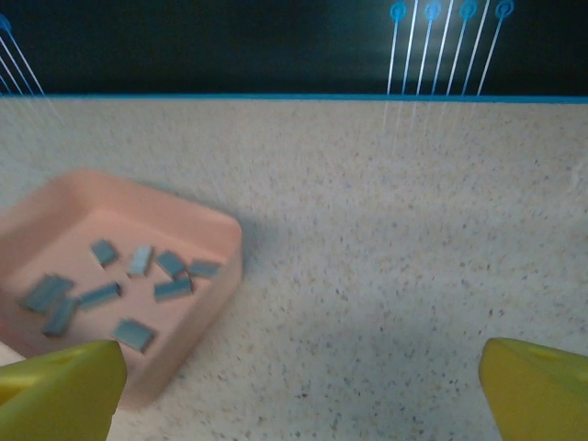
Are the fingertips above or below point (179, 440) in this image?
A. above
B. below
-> A.
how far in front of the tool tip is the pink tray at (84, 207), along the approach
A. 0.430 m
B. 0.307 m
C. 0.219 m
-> C.
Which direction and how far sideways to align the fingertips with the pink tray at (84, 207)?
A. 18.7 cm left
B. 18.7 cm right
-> A.
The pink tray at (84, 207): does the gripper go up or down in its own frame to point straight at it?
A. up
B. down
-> B.
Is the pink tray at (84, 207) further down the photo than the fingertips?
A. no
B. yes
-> A.
